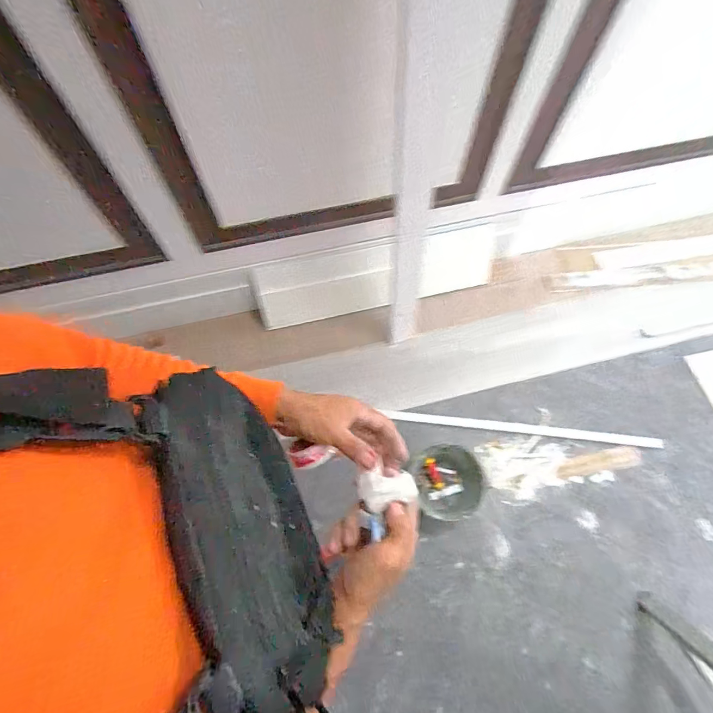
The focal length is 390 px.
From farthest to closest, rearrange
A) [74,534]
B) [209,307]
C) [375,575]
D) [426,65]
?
[209,307]
[426,65]
[375,575]
[74,534]

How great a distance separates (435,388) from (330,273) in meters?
0.611

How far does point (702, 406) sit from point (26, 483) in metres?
1.979

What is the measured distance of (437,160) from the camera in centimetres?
120.8

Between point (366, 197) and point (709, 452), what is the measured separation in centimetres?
153.2

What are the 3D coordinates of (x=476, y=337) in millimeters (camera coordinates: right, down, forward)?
(498, -80, 1616)

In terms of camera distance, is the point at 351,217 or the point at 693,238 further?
the point at 693,238

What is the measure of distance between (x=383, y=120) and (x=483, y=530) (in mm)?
1307

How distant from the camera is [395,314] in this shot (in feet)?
5.345

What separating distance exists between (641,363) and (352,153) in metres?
1.374

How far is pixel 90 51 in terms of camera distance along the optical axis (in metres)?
0.738

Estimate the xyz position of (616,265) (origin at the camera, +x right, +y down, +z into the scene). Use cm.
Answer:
(114.9, -40.1, 172.2)

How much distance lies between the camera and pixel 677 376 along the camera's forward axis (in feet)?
5.022

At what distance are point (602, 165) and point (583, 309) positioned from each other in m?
0.556

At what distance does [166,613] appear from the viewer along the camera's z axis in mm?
236

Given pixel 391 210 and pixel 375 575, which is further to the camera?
pixel 391 210

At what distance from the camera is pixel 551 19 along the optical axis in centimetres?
91.2

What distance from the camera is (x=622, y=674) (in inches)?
45.16

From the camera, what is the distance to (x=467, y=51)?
87.5 centimetres

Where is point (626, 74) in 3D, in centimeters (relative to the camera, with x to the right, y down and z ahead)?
(82.1, -85.9, 118.5)

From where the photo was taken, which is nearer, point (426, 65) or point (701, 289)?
point (426, 65)

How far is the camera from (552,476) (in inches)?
54.82

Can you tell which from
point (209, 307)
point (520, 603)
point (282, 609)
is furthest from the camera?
point (209, 307)
